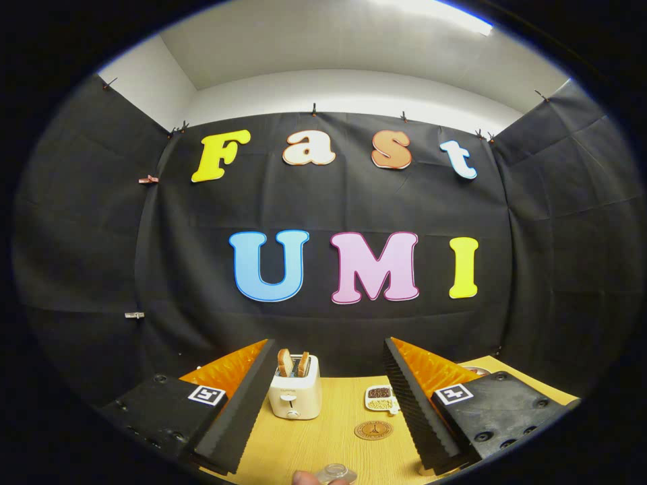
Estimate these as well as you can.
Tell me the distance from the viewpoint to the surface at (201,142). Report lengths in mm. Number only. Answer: 861
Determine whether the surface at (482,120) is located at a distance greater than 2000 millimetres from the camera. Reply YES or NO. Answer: NO
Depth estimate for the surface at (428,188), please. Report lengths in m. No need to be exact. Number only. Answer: 0.84
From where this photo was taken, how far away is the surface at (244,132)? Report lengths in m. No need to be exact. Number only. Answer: 0.89
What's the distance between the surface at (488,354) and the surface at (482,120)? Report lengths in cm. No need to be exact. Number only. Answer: 172
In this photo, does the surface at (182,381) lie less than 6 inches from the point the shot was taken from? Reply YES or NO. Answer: YES
